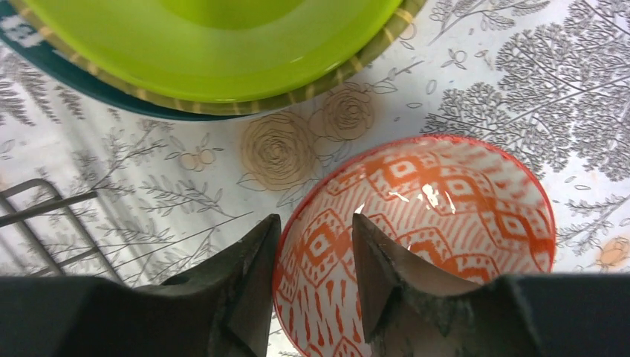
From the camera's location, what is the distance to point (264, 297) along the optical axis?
102mm

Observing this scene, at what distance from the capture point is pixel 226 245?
184mm

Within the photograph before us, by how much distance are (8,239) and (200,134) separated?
126 millimetres

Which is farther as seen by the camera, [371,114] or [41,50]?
[371,114]

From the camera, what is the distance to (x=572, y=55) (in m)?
0.162

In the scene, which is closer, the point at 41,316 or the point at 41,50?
the point at 41,316

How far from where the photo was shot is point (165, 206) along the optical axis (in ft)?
0.577

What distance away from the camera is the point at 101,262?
18.4cm

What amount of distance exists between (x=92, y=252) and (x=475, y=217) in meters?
0.201

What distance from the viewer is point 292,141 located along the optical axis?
0.553 ft

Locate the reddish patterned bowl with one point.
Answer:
[446,223]

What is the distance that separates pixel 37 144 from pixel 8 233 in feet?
0.186

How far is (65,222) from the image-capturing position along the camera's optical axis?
0.578ft

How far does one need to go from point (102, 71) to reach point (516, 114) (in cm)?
19.2

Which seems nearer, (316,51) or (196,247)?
(316,51)

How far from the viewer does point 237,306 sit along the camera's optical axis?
0.229ft

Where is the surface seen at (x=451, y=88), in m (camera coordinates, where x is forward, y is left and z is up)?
(0.164, -0.068, 0.048)

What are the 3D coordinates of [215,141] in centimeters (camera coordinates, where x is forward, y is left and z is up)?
(16.7, 5.3, 2.1)
